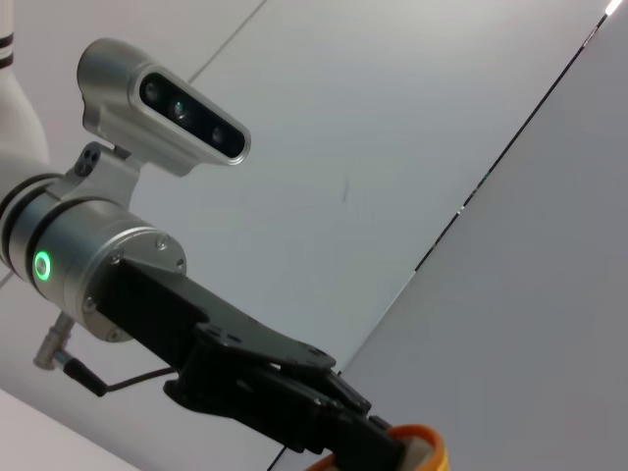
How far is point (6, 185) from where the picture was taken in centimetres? 28.1 cm.
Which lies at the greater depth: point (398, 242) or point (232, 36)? Point (398, 242).
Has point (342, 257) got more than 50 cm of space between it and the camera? Yes.
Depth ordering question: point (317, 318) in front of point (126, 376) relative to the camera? No.
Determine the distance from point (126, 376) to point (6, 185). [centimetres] 47.7 cm.
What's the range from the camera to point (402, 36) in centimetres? 80.9 cm.
